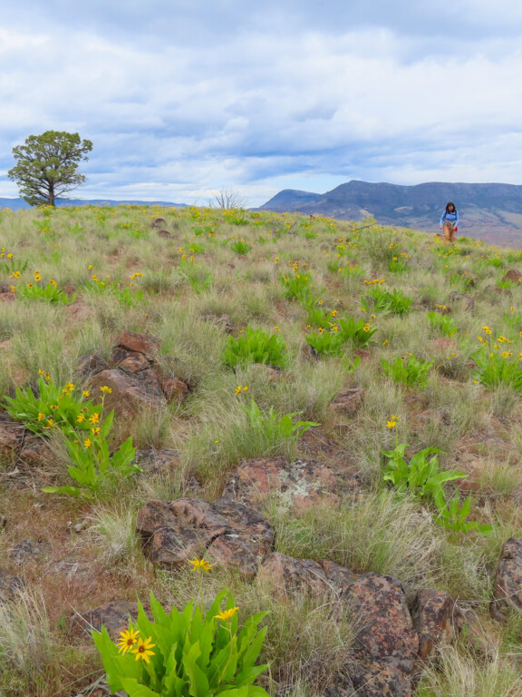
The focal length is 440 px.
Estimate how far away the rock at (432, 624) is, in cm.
198.1
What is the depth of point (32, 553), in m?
2.248
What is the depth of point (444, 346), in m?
5.422
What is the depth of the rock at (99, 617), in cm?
186.3
